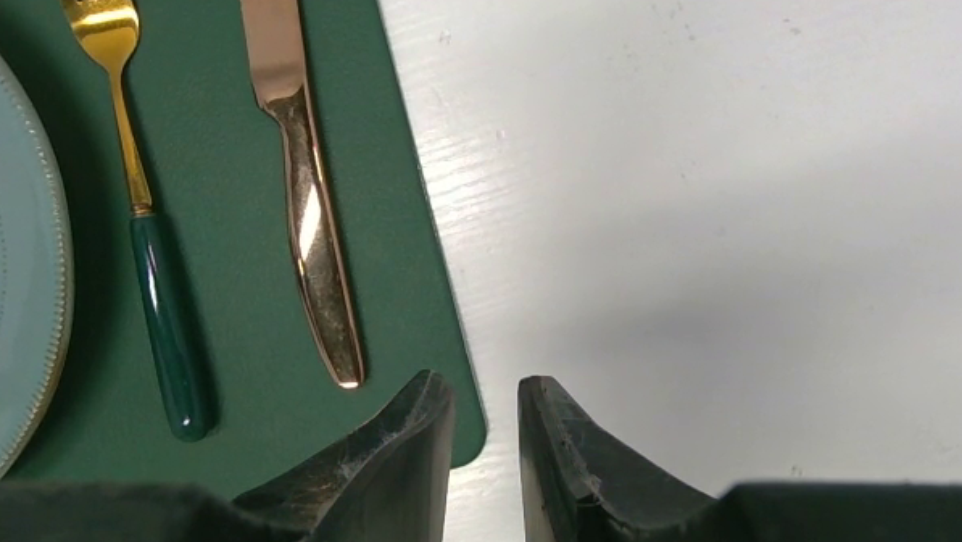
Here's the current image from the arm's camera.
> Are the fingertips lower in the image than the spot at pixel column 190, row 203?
yes
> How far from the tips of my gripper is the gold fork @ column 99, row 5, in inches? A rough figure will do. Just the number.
7
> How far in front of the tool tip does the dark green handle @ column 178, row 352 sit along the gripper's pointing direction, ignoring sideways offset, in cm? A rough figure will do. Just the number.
5
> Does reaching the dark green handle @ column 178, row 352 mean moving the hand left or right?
left
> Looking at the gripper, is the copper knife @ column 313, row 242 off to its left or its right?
left
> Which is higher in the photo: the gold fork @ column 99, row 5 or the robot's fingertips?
the gold fork @ column 99, row 5
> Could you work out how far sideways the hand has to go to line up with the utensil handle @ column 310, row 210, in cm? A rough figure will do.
6 to the left
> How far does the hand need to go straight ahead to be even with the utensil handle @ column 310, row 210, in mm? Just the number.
82
